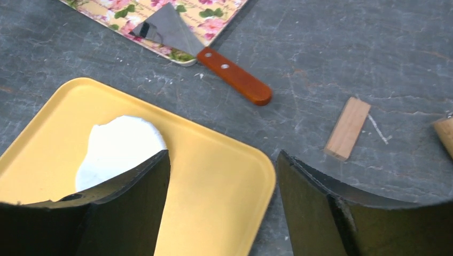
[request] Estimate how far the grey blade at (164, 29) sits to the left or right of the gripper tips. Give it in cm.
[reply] Compared with the fingertips, the grey blade at (164, 29) sits off to the side by 8.7 cm to the left.
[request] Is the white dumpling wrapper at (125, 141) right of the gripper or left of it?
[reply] With the gripper as reference, the white dumpling wrapper at (125, 141) sits to the left.
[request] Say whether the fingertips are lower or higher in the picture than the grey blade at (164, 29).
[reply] The fingertips are lower in the picture.
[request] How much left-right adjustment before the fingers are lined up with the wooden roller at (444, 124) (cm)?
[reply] The lateral move that lines the hand up with the wooden roller at (444, 124) is 22.6 cm to the right.
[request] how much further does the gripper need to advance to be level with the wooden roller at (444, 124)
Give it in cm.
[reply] Ignoring sideways offset, the wooden roller at (444, 124) is ahead of the fingertips along the gripper's pointing direction by 7.1 cm.
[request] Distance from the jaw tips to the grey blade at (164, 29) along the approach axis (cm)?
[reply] In the gripper's forward direction, the gap from the tips to the grey blade at (164, 29) measures 24.2 cm.
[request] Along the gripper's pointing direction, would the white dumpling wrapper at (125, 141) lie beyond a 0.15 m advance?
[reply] nope
